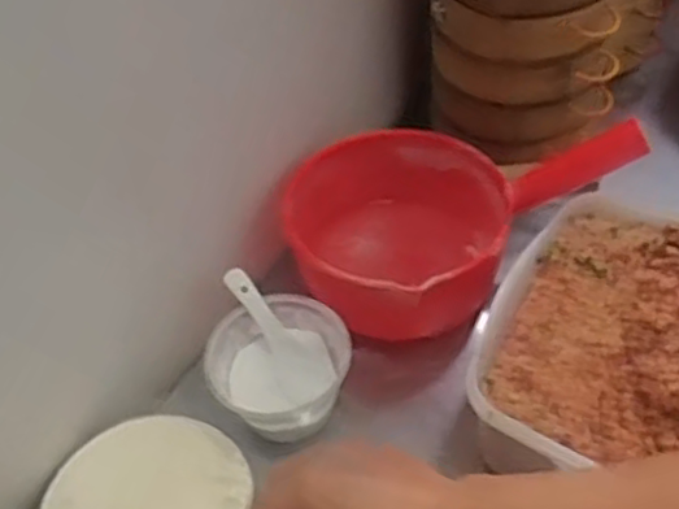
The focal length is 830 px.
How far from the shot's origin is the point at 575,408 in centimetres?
61.3

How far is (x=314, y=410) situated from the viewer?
2.252ft

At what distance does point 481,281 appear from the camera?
750 mm

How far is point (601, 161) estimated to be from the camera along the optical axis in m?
0.703

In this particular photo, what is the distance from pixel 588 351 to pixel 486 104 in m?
0.302

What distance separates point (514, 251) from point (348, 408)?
0.777 feet

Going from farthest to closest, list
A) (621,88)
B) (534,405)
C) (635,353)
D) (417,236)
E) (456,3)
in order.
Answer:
(621,88), (417,236), (456,3), (635,353), (534,405)

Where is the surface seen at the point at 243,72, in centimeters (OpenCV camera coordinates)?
(-9.3, -17.6, 80.7)

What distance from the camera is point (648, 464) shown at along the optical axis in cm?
42.1

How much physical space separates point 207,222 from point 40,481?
0.269m

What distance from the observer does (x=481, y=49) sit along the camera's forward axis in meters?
0.789

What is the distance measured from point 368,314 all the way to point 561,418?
8.27 inches

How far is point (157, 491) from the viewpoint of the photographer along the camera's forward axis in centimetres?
63.5

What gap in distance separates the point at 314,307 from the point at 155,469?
0.181m

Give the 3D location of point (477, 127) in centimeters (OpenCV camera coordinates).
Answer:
(14.4, -13.3, 86.3)

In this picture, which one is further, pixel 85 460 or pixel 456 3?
pixel 456 3

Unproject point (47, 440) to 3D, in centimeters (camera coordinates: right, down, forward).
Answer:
(-24.3, 15.5, 70.3)

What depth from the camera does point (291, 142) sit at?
0.895 m

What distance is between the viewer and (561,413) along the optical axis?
23.95 inches

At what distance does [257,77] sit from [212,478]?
1.293ft

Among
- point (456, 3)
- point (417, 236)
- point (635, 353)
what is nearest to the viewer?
point (635, 353)

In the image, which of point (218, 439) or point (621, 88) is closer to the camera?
point (218, 439)
